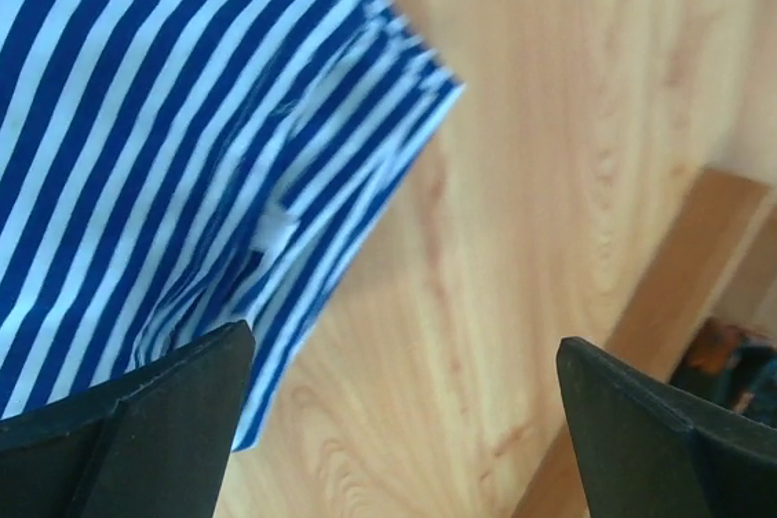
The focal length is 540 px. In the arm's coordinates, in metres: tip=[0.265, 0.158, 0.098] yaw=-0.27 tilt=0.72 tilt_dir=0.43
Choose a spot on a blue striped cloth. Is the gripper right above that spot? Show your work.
Blue striped cloth: at (192, 119)
Going straight down, the gripper lands at: (301, 258)
Gap right in the image ≈ -0.031 m
Gap up in the image ≈ 0.052 m
Image right, in the arm's axes = (cos(yaw), sin(yaw)) = (cos(-0.27), sin(-0.27)) = (0.964, -0.267)
Image up, in the arm's axes = (-sin(yaw), cos(yaw)) = (0.267, 0.964)
Move = gap right × image right + gap up × image up = -0.031 × (0.964, -0.267) + 0.052 × (0.267, 0.964) = (-0.016, 0.058) m
Target = tip + move = (0.265, 0.158) + (-0.016, 0.058) = (0.249, 0.216) m
Distance to move = √((-0.016)² + 0.058²) = 0.060 m
Lined up (within 0.02 m)? 0.060 ≥ 0.02, so no
